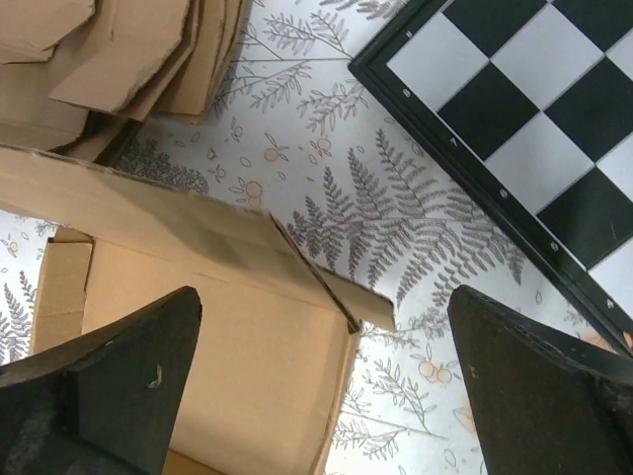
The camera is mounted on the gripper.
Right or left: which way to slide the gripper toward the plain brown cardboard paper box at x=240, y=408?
left
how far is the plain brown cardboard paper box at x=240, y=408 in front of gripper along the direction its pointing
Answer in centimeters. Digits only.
1.9
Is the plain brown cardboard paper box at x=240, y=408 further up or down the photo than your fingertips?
down
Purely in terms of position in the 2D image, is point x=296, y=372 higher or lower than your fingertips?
lower
